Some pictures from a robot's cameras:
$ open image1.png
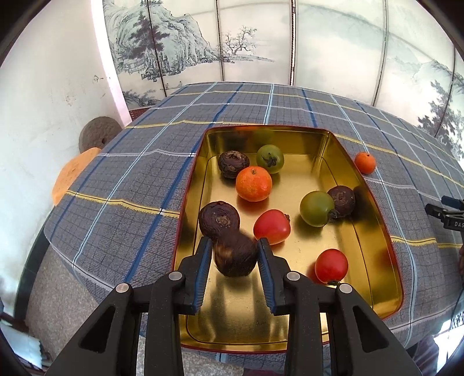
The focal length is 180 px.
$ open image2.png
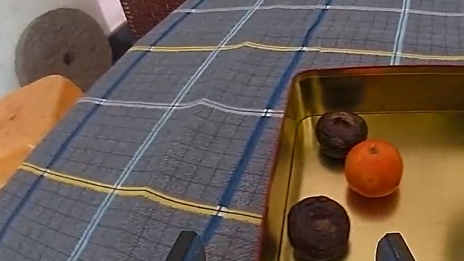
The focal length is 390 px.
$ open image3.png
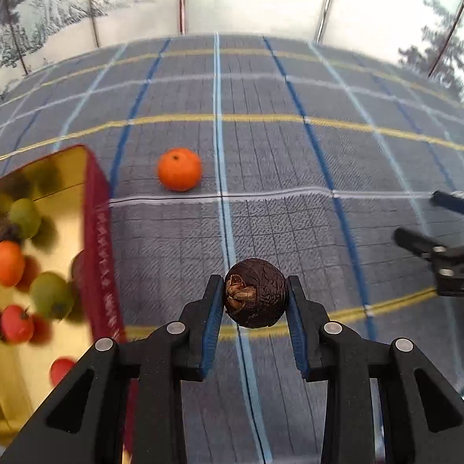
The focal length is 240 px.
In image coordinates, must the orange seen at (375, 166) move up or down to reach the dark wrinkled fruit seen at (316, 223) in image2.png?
Down

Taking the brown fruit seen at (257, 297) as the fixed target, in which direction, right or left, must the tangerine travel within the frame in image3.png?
Right

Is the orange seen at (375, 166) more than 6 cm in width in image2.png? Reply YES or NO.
NO

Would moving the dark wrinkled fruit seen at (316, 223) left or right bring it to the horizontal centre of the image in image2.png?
Left

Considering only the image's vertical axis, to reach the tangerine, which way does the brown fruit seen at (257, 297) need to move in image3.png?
Up

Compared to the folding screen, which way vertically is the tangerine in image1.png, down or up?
Down

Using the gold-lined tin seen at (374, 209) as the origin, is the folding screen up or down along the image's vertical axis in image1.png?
Up

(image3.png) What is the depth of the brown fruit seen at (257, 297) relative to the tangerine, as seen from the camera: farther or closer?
Closer

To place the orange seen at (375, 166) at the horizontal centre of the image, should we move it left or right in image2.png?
Left

